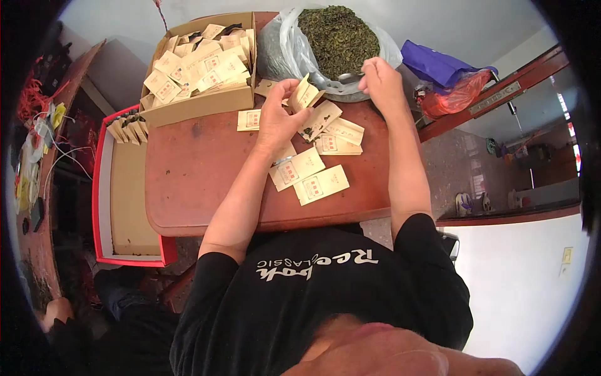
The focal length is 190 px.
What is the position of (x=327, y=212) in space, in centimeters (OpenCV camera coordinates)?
(6.0, 5.5, 41.9)

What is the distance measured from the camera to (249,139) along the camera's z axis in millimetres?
397

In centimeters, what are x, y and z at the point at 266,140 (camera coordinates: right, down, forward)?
(-5.8, -7.8, 31.8)

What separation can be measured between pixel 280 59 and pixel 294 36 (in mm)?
65

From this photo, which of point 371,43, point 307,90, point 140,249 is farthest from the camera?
point 140,249

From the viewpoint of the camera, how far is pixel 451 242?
107.9cm

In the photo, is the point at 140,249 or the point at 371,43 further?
the point at 140,249

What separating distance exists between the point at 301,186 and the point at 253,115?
193 mm

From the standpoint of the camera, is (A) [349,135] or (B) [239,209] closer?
(B) [239,209]

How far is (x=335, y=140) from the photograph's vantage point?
42.5 cm

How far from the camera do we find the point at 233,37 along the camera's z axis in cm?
35.1

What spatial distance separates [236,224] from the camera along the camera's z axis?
12.53 inches

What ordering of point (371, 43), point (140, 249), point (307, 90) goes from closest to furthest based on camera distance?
point (307, 90) → point (371, 43) → point (140, 249)

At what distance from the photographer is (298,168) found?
0.403 meters

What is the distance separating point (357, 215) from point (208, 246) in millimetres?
326

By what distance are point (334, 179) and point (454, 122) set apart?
1.806 ft

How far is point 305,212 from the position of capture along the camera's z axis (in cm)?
41.1

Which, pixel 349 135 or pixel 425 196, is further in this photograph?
pixel 349 135

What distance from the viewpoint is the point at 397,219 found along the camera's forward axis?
35.7cm

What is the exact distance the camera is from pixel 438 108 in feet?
1.565

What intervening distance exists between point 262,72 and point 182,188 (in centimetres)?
33.4

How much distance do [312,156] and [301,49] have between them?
0.234 meters

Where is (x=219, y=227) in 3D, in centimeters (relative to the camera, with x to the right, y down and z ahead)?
(-14.3, 7.2, 31.3)
